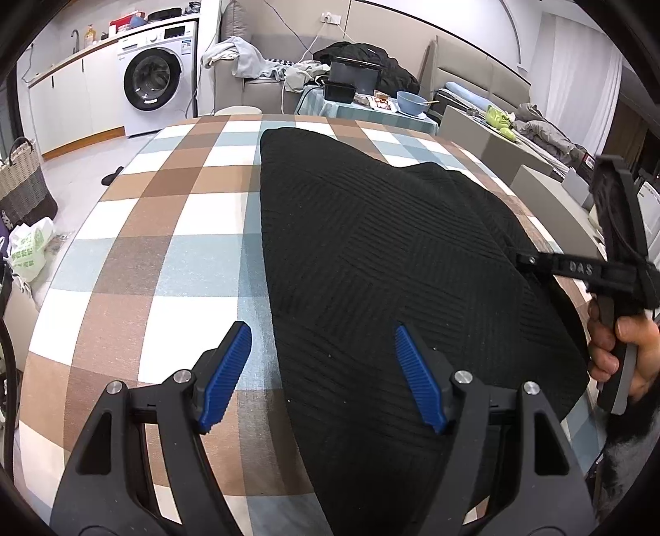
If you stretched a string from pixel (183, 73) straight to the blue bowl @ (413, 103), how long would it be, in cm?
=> 162.8
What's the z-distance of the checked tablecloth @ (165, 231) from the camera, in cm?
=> 20.4
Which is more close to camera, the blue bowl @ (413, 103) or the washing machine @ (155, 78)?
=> blue bowl
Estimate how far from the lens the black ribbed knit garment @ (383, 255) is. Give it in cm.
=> 16.6
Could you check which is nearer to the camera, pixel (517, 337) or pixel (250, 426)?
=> pixel (250, 426)
